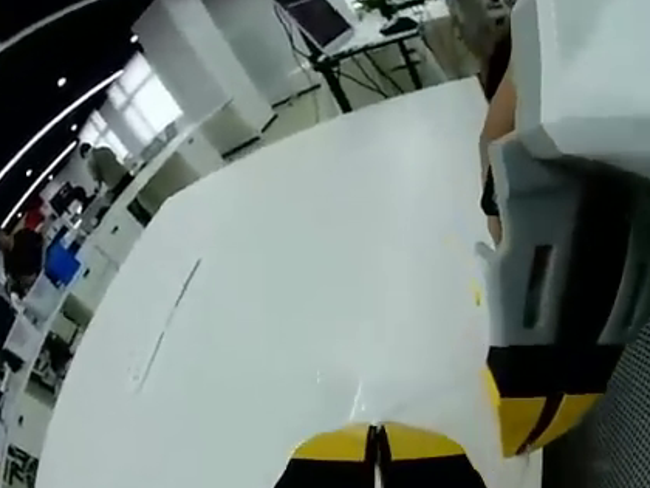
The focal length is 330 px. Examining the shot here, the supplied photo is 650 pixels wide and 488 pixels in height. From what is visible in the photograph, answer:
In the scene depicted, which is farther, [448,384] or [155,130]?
[155,130]

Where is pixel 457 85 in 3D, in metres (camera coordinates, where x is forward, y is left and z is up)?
(0.644, -0.287, 0.369)

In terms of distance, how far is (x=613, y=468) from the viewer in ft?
0.36

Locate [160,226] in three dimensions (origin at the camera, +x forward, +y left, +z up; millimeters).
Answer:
(1065, 590, 70)

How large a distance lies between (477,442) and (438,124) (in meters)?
0.52

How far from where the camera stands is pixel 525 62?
0.203 ft

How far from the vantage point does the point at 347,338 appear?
1.083 ft

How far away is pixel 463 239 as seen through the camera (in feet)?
1.11

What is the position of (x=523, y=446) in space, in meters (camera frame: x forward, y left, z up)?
(0.105, -0.087, -0.090)

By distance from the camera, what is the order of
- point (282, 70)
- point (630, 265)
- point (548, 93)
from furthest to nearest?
point (282, 70), point (630, 265), point (548, 93)

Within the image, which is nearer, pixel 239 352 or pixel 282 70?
pixel 239 352

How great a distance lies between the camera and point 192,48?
3.63 m

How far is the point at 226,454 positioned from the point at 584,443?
34.8 cm

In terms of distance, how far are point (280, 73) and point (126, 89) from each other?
2.79 m

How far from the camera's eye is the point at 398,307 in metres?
0.32

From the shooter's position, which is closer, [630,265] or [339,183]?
[630,265]

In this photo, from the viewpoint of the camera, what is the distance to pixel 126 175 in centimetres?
377.0

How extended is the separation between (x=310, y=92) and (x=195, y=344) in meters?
4.90

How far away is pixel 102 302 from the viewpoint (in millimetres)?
942

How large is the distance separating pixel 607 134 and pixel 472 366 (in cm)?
24.5

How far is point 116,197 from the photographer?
11.241 feet

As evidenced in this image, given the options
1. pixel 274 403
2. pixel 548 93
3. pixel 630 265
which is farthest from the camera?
pixel 274 403

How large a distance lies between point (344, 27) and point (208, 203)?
700 mm
